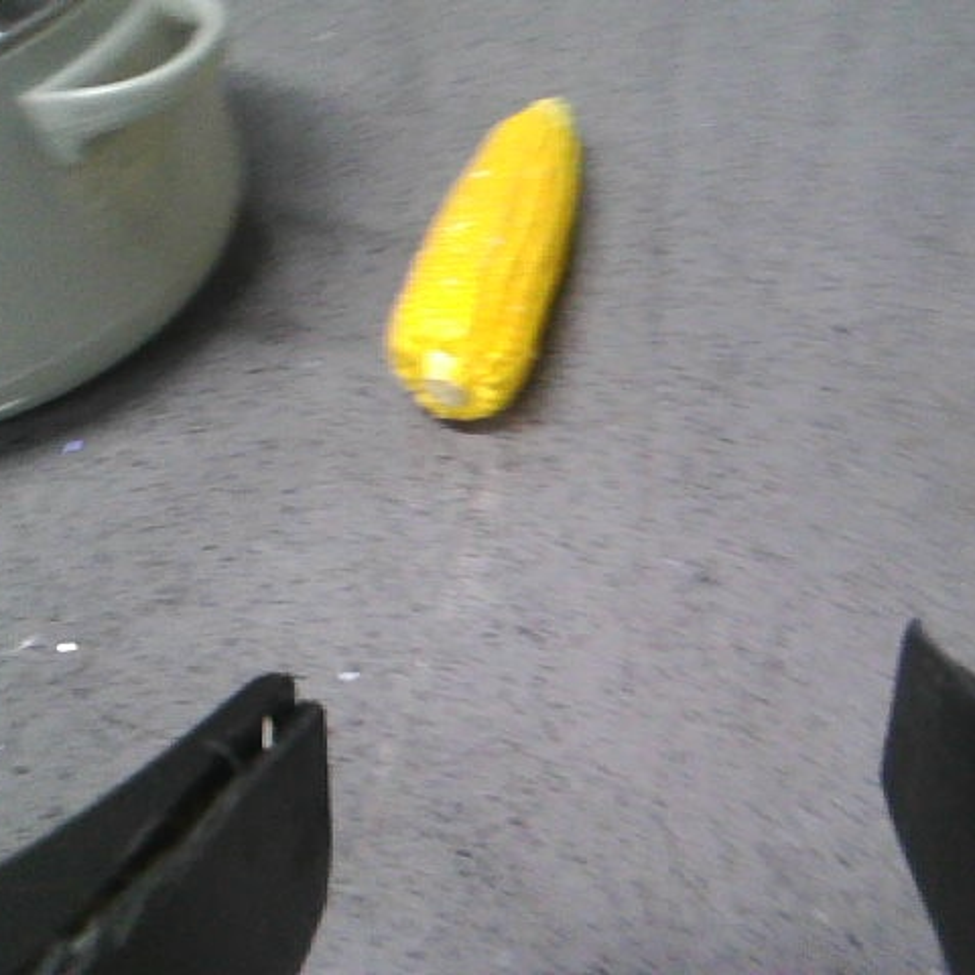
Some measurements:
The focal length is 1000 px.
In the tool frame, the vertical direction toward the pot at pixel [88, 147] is up.
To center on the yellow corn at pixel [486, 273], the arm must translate left.
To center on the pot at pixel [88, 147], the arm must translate left.
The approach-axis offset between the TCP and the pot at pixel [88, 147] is 22.1 centimetres.
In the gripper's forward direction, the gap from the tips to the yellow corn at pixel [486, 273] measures 26.0 centimetres.
